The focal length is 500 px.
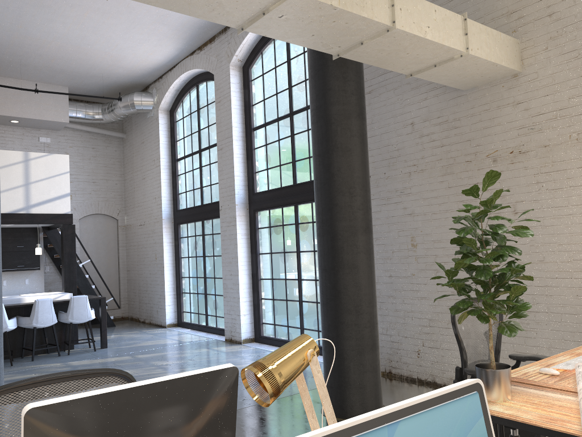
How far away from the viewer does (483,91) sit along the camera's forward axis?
487cm

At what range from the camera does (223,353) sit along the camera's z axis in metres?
7.70

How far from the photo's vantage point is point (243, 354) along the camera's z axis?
753 centimetres

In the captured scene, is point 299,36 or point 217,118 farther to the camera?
point 217,118

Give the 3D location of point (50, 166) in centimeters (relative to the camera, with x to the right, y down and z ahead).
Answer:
(-438, -109, 919)

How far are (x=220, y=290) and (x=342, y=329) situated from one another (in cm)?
542

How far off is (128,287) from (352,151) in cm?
949

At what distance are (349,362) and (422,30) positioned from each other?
2763 mm

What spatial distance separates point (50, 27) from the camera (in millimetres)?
8401

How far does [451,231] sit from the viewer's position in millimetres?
5162

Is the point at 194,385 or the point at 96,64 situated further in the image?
the point at 96,64

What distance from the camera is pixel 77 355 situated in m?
8.06

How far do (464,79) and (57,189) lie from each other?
748 centimetres

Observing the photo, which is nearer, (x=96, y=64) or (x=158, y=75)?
(x=96, y=64)

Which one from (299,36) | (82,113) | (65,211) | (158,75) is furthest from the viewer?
(82,113)

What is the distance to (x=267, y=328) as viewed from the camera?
8339 mm

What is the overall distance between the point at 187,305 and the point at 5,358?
357cm

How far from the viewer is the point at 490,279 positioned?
243 cm

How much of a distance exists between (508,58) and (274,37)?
2212mm

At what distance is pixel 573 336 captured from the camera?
423cm

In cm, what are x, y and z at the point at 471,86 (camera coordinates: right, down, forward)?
(175, -136, 490)

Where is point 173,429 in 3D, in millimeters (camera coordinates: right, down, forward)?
(-267, 460, 1144)

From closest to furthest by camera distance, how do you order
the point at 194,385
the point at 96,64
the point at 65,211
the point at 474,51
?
the point at 194,385, the point at 474,51, the point at 65,211, the point at 96,64
